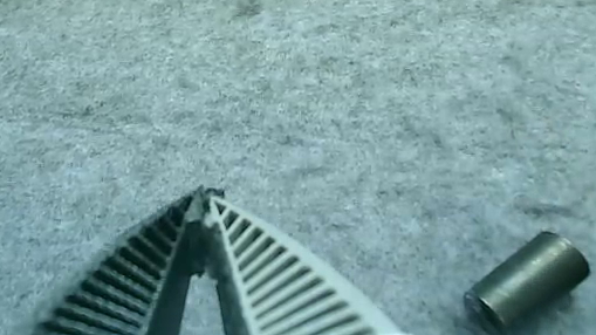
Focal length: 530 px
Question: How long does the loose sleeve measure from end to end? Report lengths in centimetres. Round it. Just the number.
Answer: 4

